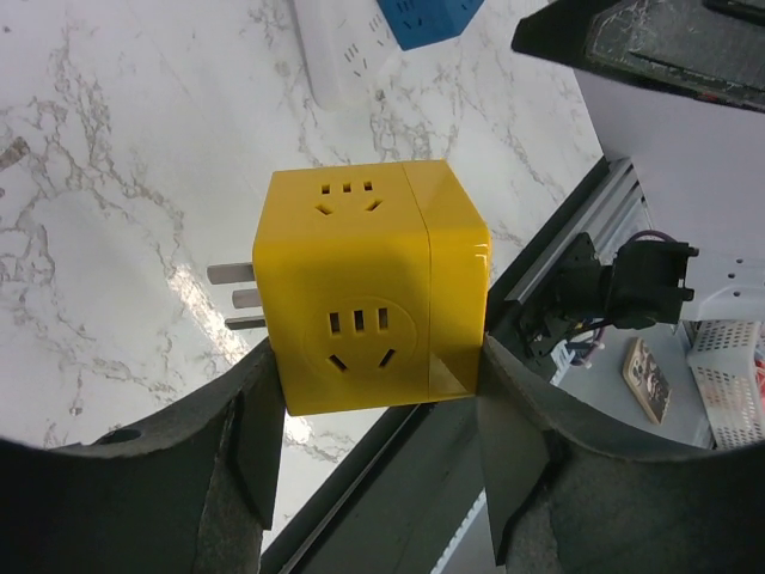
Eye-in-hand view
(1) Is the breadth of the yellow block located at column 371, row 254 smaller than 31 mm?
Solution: No.
